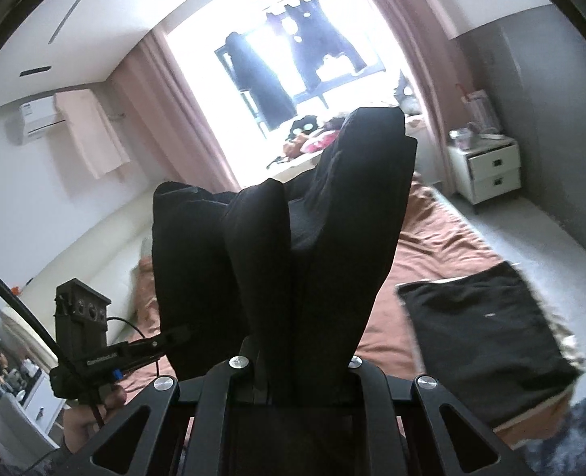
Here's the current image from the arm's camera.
Input: I need to know: is point (367, 269) nearer the camera than point (404, 282) is?
A) No
B) Yes
Output: B)
Input: distance from camera to point (116, 364)?
A) 14.7 cm
B) 8.7 cm
Output: A)
Input: what depth is point (498, 158) at
A) 105.9 cm
B) 149.9 cm
Output: A)
